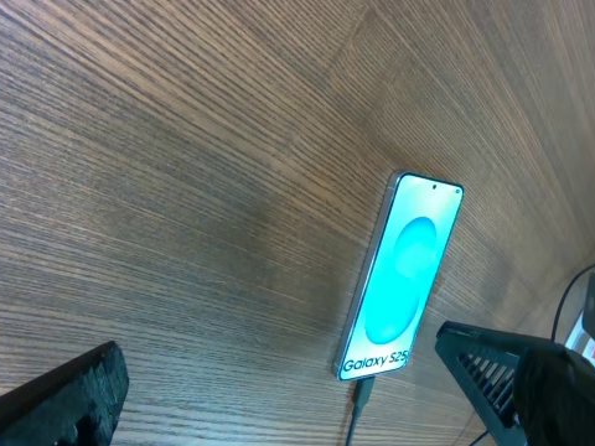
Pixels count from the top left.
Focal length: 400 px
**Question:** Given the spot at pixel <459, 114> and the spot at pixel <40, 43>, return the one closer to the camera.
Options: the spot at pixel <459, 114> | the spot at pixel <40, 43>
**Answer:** the spot at pixel <40, 43>

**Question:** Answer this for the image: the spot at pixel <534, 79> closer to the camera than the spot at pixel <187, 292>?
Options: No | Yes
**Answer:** No

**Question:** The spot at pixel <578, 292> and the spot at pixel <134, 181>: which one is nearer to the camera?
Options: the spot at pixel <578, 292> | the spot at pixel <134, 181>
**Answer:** the spot at pixel <134, 181>

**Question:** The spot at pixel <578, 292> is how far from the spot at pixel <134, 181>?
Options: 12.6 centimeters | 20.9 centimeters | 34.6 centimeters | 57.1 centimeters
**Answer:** 57.1 centimeters

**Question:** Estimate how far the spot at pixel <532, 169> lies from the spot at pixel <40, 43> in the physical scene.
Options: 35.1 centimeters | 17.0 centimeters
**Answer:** 35.1 centimeters

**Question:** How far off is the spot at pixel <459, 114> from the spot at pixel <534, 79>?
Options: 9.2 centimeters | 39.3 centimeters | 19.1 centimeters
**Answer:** 9.2 centimeters

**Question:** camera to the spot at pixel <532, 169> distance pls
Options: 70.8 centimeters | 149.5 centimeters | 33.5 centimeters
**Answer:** 33.5 centimeters

